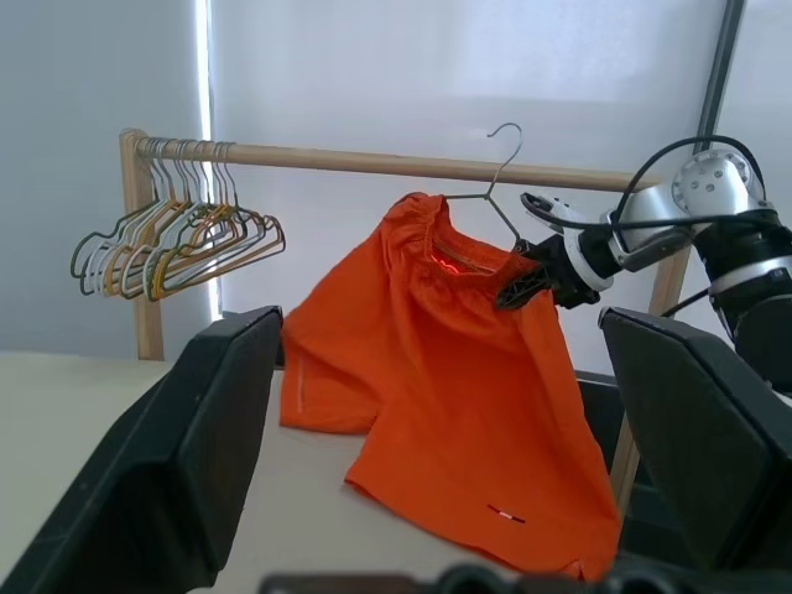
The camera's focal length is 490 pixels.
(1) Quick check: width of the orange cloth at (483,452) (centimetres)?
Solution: Approximately 24.9cm.
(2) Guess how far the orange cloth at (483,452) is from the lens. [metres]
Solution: 0.531m from the camera.
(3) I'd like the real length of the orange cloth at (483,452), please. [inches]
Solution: Approximately 16.0in.
